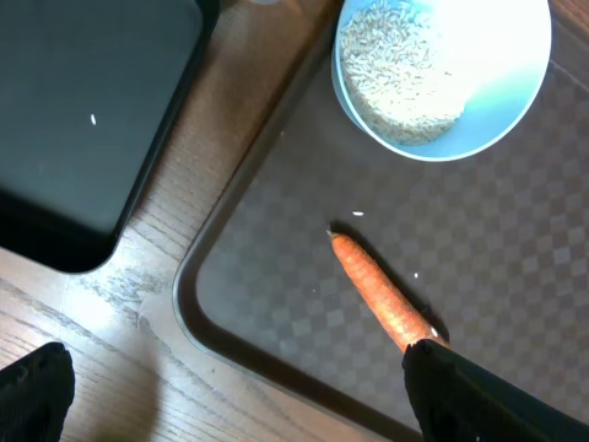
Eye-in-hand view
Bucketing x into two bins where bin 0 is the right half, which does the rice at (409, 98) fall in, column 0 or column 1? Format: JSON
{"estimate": "column 0"}
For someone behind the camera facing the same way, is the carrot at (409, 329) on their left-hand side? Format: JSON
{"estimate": "no"}
